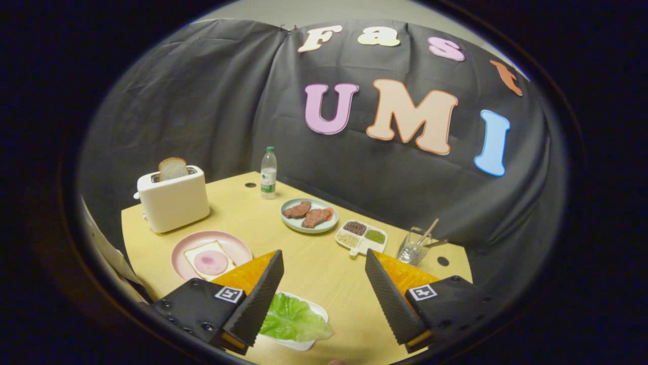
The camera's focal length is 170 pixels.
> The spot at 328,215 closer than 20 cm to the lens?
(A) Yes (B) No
B
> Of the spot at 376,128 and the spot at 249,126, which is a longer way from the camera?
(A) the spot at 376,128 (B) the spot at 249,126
B
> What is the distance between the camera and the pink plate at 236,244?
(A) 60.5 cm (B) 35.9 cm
B
